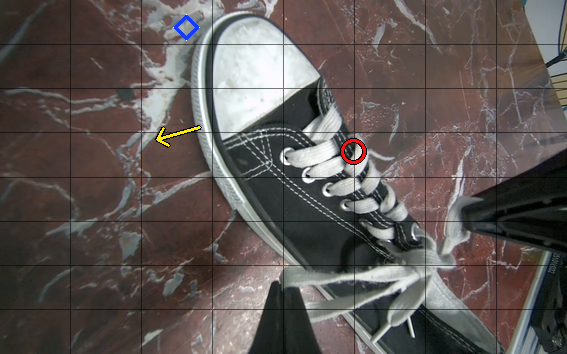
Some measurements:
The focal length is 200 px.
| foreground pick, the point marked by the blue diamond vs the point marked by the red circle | The point marked by the red circle. |
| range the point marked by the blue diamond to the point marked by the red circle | 5 inches. |
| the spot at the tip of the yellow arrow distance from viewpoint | 5 inches. |
